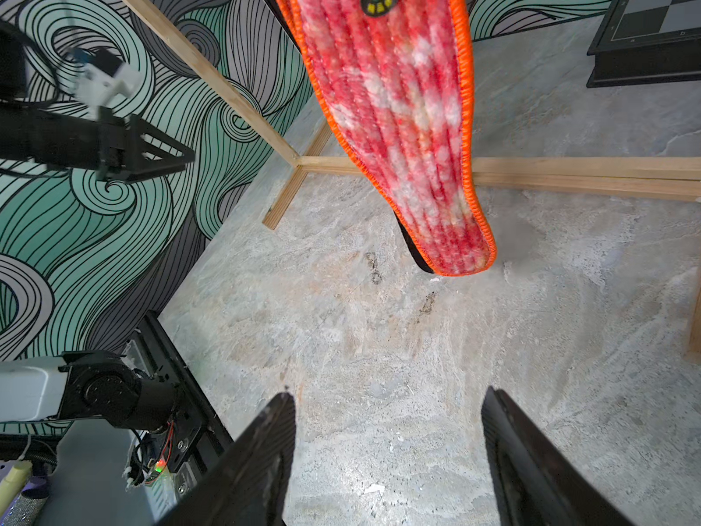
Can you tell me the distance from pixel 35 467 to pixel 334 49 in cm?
89.5

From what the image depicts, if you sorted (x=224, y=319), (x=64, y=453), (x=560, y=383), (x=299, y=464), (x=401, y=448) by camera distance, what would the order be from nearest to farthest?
(x=560, y=383) < (x=401, y=448) < (x=299, y=464) < (x=224, y=319) < (x=64, y=453)

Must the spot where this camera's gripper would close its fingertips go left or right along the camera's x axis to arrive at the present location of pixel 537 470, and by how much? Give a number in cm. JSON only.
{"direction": "right", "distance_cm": 2.5}

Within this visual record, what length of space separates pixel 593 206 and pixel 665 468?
0.694 ft

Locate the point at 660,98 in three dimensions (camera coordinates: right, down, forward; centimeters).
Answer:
(33.6, -16.6, 28.2)

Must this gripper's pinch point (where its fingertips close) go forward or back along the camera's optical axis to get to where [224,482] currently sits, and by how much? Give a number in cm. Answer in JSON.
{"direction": "back", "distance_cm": 3.2}

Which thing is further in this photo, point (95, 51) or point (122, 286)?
point (122, 286)

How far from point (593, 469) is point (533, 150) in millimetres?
315

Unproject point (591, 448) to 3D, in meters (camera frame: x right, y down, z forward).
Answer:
(0.180, 0.129, 0.202)

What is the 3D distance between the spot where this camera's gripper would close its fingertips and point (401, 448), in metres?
0.224

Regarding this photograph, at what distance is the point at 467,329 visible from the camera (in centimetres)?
29.6

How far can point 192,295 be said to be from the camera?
0.668 m

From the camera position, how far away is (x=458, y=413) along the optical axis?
0.874ft

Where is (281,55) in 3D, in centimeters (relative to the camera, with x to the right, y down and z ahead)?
(-17.9, -51.8, 81.0)

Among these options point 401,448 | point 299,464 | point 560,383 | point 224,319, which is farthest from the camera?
point 224,319

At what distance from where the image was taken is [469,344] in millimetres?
288

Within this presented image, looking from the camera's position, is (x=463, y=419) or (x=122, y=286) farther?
(x=122, y=286)

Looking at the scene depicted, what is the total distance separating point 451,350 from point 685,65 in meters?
0.363

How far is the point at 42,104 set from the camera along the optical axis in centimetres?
58.1

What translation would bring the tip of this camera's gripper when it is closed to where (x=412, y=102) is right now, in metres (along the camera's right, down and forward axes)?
(0.023, -0.132, 0.063)

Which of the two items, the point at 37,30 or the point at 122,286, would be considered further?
the point at 122,286

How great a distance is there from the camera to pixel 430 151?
0.173 m

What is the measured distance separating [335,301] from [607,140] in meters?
0.374

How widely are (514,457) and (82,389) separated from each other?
0.511 meters

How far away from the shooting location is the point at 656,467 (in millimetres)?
178

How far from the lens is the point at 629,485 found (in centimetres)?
18.2

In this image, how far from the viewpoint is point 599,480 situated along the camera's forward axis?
192 mm
